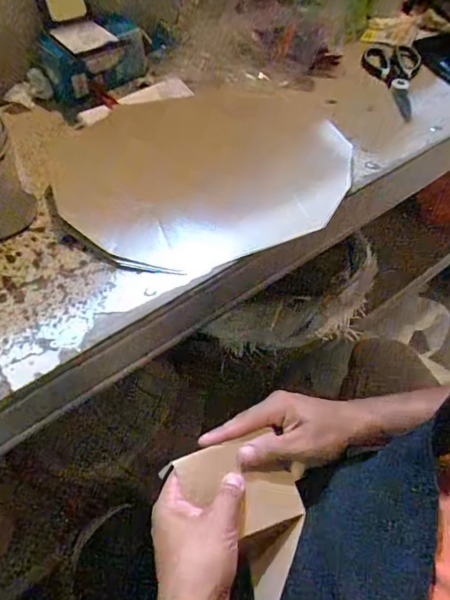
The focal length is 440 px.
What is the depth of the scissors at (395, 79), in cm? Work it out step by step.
Edges: (363, 53), (411, 116)
Physical size across the line of sight ≈ 11.8 cm
Apparent size = sqrt((411 - 363)^2 + (116 - 53)^2) = 79 px
Distance = focal length * physical size / apparent size = 440 * 11.8 / 79 = 65.7 cm
